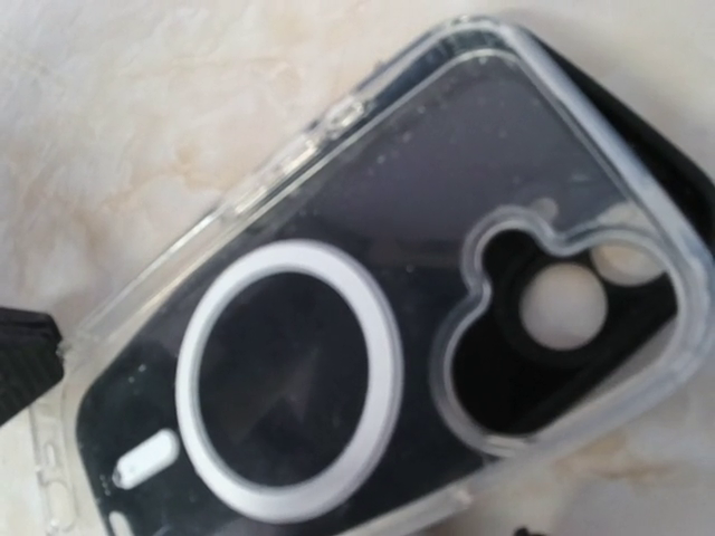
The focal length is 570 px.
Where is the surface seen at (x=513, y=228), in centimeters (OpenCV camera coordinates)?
(3.0, -0.7, 10.4)

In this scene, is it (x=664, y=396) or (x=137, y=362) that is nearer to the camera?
(x=664, y=396)

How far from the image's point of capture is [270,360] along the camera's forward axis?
118 millimetres

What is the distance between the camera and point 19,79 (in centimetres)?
23.3

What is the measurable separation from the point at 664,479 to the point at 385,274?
0.064 m

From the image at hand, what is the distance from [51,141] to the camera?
0.668ft

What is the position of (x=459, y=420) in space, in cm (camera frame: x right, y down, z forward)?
(1.9, 2.7, 9.9)

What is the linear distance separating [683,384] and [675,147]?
0.043 metres

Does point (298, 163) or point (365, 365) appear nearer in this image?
point (365, 365)

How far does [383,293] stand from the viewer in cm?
11.1

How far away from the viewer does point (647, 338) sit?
3.71 inches

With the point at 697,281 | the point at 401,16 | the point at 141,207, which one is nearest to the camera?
the point at 697,281

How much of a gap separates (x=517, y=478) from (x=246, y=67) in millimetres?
130

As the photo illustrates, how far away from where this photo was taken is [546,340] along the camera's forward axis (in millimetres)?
104

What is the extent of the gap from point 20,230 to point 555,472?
20.1cm

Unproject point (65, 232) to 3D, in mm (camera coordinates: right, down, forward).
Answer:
(-99, -12, 185)

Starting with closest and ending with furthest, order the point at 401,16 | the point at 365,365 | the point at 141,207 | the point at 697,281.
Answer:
1. the point at 697,281
2. the point at 365,365
3. the point at 401,16
4. the point at 141,207

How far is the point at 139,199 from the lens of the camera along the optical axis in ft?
0.554

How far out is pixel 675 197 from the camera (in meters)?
0.092

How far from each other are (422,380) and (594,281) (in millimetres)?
37

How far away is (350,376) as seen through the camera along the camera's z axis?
10.9 cm

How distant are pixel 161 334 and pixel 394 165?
7.4 cm

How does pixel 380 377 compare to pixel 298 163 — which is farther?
pixel 298 163
